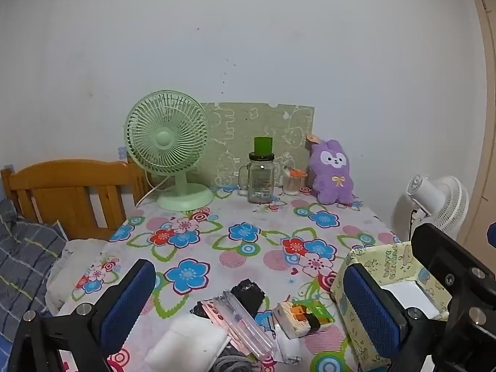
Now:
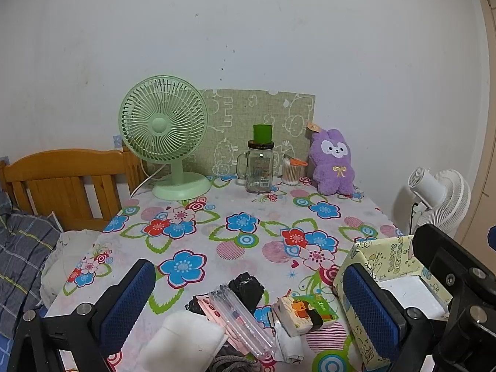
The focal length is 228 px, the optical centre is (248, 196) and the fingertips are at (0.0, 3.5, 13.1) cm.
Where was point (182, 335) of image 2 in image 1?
[188, 337]
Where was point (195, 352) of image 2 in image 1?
[200, 352]
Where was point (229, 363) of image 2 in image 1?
[231, 362]
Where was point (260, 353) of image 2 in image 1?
[261, 353]
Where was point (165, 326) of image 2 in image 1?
[172, 329]
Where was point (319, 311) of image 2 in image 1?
[316, 315]
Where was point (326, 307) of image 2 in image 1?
[323, 311]
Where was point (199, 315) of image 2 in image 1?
[204, 318]
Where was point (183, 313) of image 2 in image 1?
[188, 317]
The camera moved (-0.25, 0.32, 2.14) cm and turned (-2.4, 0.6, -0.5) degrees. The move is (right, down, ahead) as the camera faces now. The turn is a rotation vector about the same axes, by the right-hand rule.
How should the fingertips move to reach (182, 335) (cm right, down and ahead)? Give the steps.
Match in image 1: (188, 337)
Lens distortion: too large to triangulate
Depth by eye: about 20.1 cm
Right of the camera: about -6.9 cm
Down from the camera: about 14.6 cm
Offset = (right, down, depth) - fingertips = (-6.9, 14.6, 20.1) - (0.0, 3.5, 13.1) = (-6.9, 11.1, 7.0) cm
If I closed now, would that point be between the fingertips? no
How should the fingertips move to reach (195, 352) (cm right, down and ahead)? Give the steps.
Match in image 1: (200, 352)
Lens distortion: too large to triangulate
Depth by eye: about 18.6 cm
Right of the camera: about -5.3 cm
Down from the camera: about 15.7 cm
Offset = (right, down, depth) - fingertips = (-5.3, 15.7, 18.6) - (0.0, 3.5, 13.1) = (-5.3, 12.2, 5.5) cm
If I closed now, would that point be between the fingertips? no
